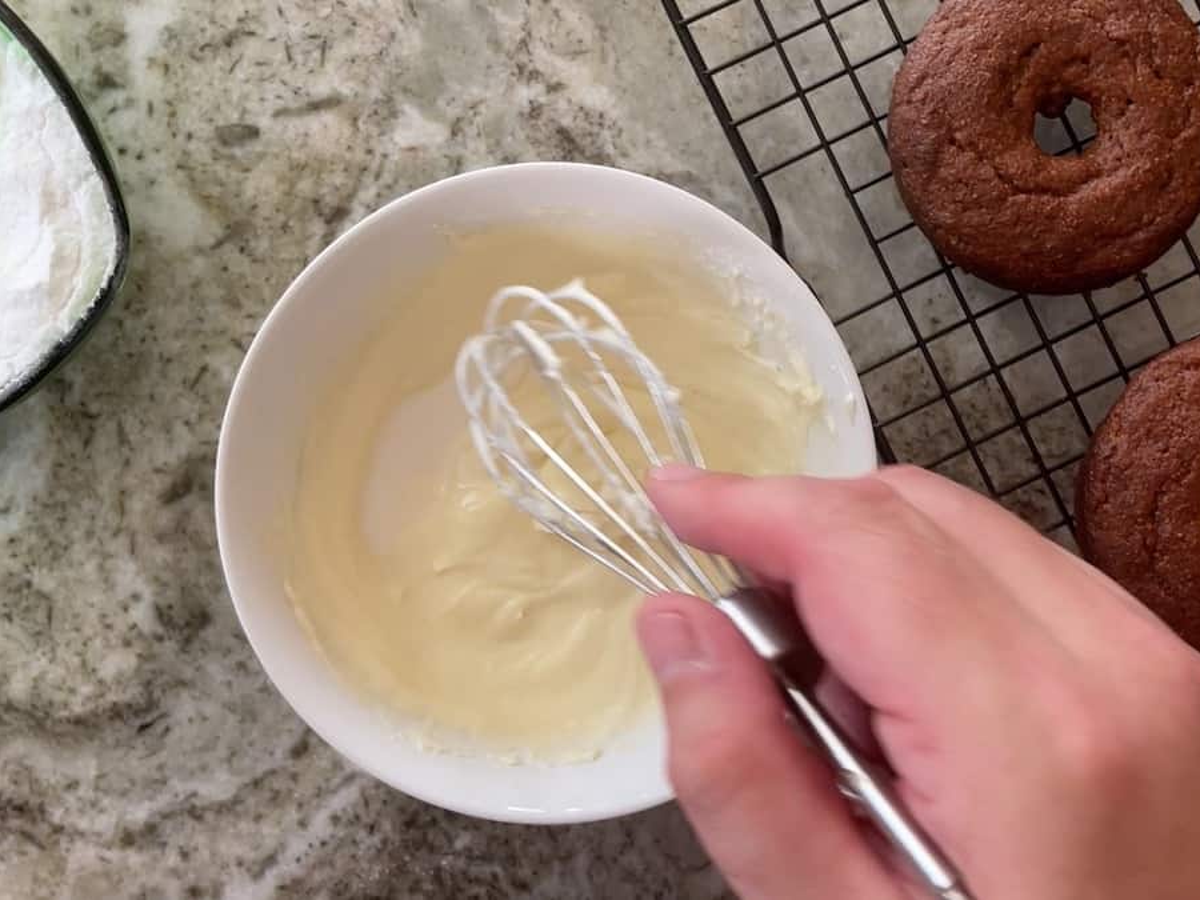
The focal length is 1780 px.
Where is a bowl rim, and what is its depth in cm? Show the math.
Location: (238, 551)
Edge pixels: (382, 782), (450, 176)
Size in pixels = √((450 - 382)² + (782 - 176)²) = 610 px
Actual size ≈ 14.2 cm
Depth = focal length · actual size / size in pixels = 1780 · 14.2 / 610 = 41.4 cm
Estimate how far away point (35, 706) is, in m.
0.466
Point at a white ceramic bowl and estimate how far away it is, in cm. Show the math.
Location: (307, 384)
Edge pixels: (335, 746), (595, 168)
Size in pixels = √((595 - 335)² + (746 - 168)²) = 634 px
Actual size ≈ 14.9 cm
Depth = focal length · actual size / size in pixels = 1780 · 14.9 / 634 = 41.8 cm
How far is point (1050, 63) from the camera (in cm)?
43.9
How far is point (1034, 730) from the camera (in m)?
0.317
